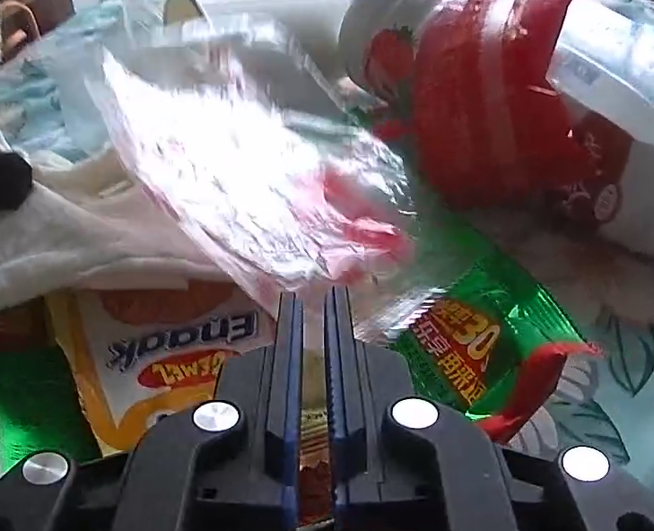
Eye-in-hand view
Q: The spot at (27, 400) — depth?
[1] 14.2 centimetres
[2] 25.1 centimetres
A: [1]
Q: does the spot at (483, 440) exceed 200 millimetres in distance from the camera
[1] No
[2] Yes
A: [1]
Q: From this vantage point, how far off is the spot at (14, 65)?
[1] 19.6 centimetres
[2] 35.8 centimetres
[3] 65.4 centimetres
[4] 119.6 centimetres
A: [2]
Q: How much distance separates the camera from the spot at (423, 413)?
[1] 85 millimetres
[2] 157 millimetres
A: [1]
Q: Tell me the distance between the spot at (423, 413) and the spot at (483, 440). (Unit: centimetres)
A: 1.1 centimetres
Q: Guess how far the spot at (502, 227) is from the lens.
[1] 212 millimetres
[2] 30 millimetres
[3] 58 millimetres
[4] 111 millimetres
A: [1]
